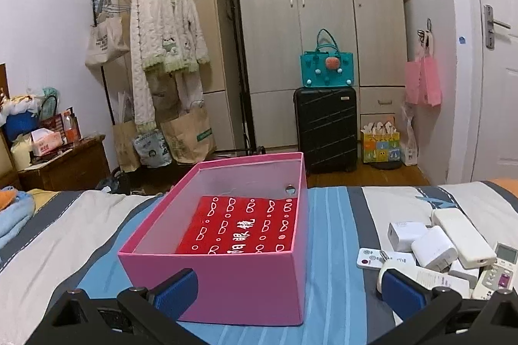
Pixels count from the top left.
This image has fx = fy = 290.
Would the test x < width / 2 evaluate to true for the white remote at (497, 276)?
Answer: no
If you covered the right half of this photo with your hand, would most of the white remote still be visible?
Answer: no
